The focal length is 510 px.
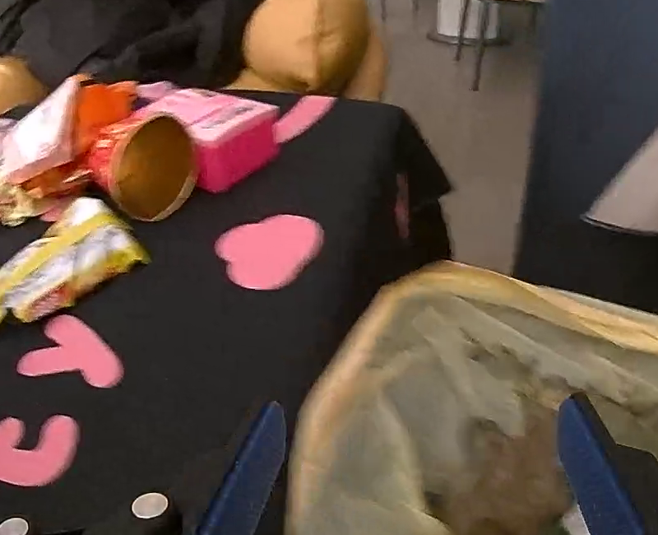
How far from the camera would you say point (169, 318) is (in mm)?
275

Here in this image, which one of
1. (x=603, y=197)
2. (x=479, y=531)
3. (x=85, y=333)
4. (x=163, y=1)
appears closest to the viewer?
(x=479, y=531)

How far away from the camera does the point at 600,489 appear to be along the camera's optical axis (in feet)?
0.250

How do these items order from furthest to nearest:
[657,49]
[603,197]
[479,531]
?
1. [603,197]
2. [657,49]
3. [479,531]

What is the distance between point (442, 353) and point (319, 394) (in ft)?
0.199

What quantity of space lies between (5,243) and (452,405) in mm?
348

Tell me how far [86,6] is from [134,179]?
0.476 metres

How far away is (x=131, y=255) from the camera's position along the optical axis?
0.307 m

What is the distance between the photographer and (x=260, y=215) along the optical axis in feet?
1.148

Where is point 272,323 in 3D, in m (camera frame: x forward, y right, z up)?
(0.269, -0.030, -0.029)

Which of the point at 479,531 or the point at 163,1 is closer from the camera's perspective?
the point at 479,531

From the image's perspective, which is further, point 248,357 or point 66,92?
point 66,92

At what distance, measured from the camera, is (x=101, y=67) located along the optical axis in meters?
0.638

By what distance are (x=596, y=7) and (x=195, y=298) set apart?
345 millimetres

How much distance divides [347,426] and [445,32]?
283.1 centimetres

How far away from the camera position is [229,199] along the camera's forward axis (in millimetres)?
368

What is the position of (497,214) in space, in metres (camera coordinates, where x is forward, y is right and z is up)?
(1.291, 0.442, 0.142)

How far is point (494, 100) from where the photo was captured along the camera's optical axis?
192.3cm

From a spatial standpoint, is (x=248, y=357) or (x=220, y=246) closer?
(x=248, y=357)

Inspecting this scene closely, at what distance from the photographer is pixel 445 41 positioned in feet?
8.566

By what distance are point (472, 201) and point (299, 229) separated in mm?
1114

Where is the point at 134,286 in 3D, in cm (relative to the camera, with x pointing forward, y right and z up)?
(29.8, -12.0, -1.1)

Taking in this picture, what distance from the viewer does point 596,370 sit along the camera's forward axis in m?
0.205
